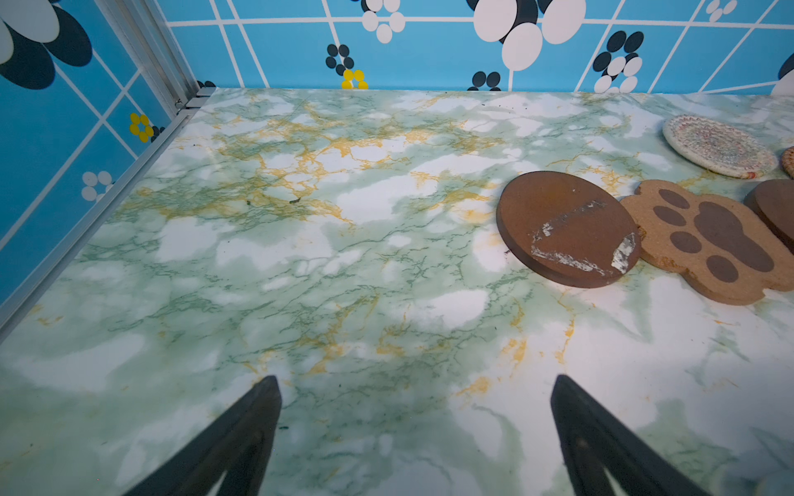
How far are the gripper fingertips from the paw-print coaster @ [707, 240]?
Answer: About 10.9 inches.
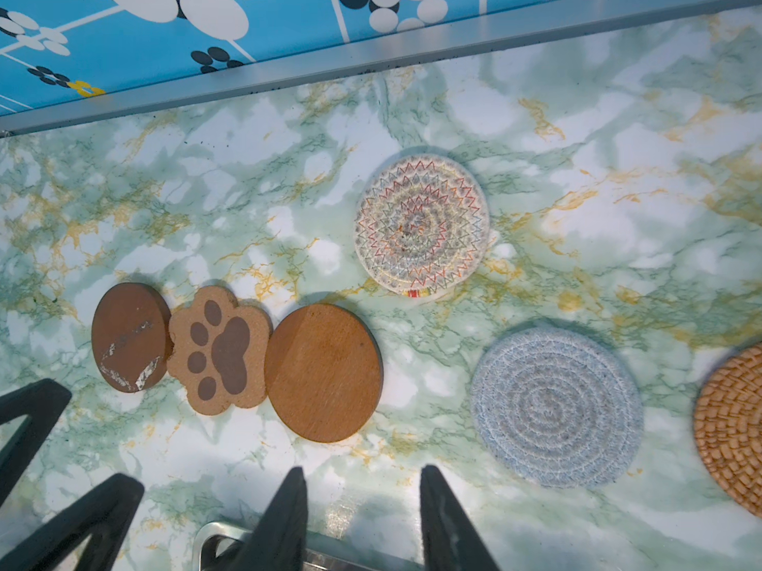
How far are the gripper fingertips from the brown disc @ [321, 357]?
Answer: About 7.8 inches.
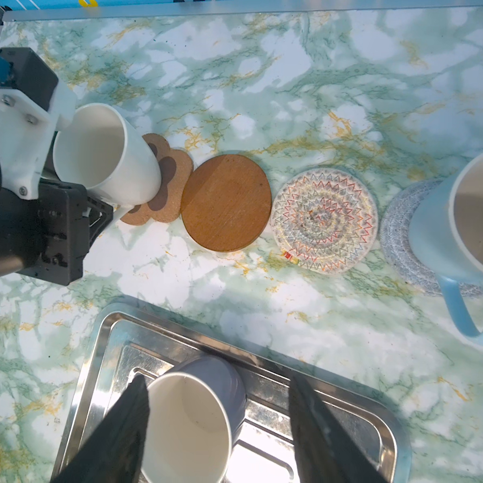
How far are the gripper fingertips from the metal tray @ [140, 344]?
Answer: About 10.1 inches.
